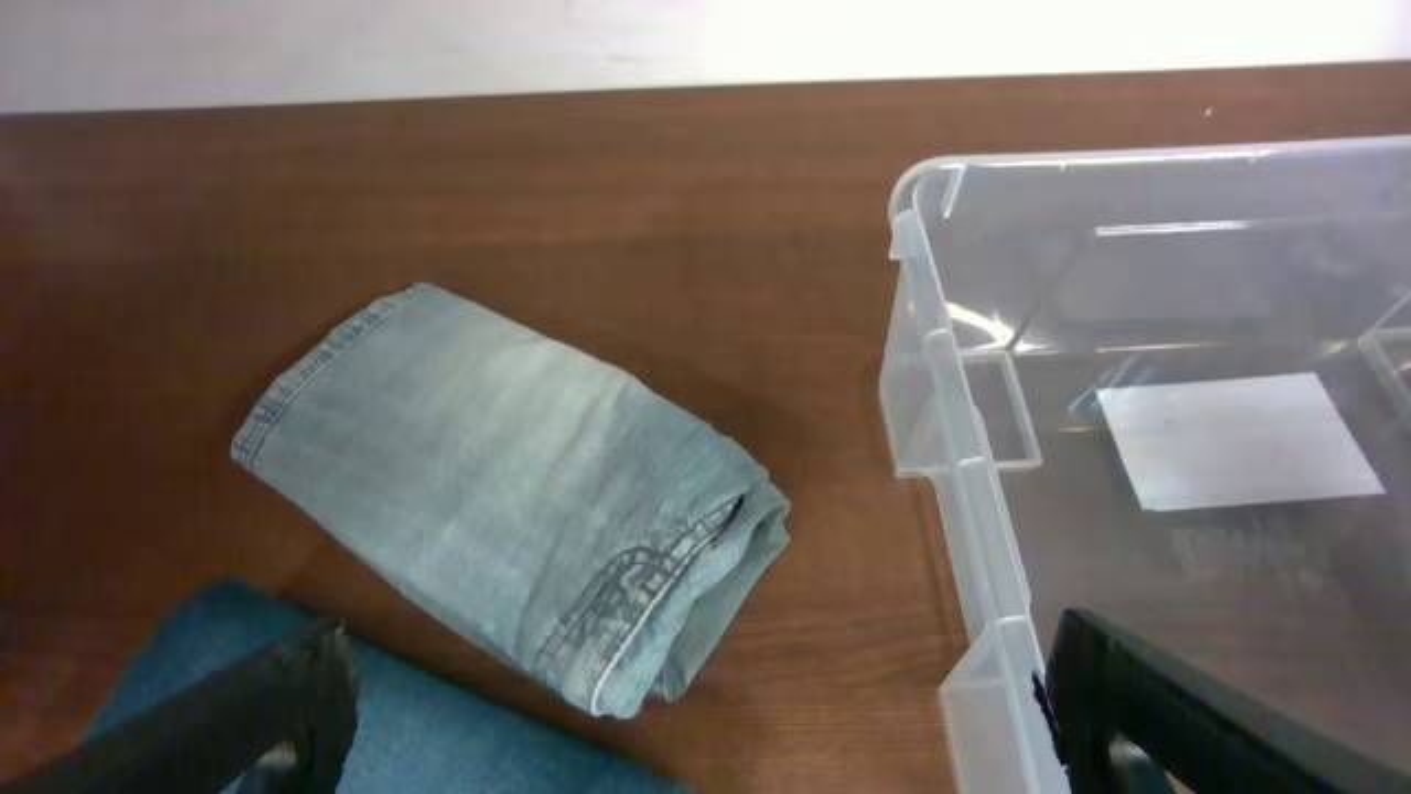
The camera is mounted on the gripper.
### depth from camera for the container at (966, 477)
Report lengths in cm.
23.1 cm.

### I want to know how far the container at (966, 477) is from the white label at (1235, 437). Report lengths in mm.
246 mm.

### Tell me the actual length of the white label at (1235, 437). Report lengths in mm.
125 mm.

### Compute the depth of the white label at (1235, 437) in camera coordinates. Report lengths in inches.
14.8 in.

